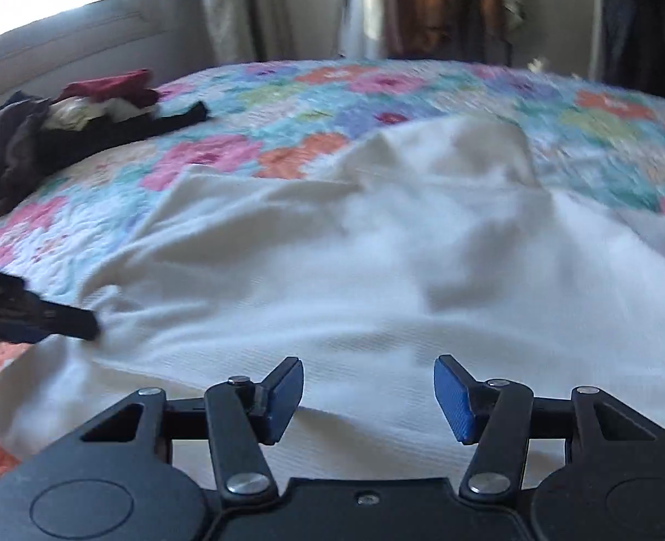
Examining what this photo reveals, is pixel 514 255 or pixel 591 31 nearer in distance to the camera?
pixel 514 255

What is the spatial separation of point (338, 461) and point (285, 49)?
1678 mm

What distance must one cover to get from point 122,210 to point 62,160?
0.292 metres

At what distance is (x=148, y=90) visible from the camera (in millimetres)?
662

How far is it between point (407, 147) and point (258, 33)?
133.1 cm

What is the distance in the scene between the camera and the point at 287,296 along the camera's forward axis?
10.59 inches

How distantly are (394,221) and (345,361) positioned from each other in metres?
0.140

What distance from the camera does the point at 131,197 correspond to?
16.85 inches

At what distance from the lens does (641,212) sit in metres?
0.299

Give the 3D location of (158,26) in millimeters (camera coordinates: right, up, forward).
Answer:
(-689, 929, 1268)

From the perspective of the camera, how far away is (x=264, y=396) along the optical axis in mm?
98

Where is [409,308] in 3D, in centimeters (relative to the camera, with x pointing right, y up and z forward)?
(4.6, -2.3, 24.0)

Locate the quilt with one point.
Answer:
(619, 129)

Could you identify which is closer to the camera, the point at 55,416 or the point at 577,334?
the point at 55,416

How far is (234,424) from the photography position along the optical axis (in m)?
0.076

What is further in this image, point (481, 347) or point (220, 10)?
point (220, 10)

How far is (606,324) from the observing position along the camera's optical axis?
0.215 meters

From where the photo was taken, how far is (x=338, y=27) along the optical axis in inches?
53.50
